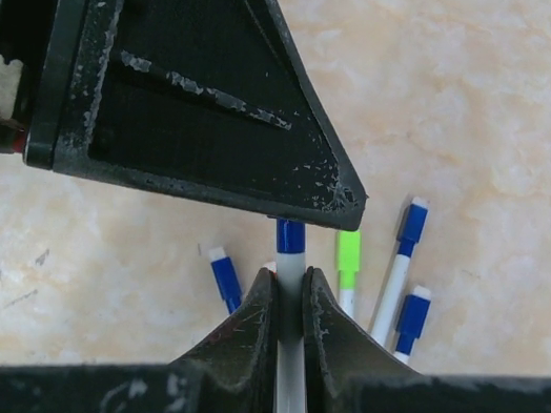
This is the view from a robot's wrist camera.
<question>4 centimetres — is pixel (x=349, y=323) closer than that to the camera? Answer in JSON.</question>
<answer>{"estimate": false}</answer>
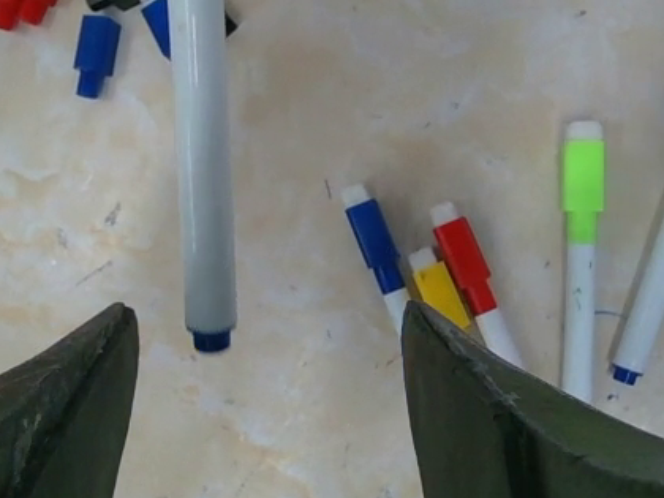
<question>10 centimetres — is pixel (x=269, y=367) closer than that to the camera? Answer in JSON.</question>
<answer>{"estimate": false}</answer>
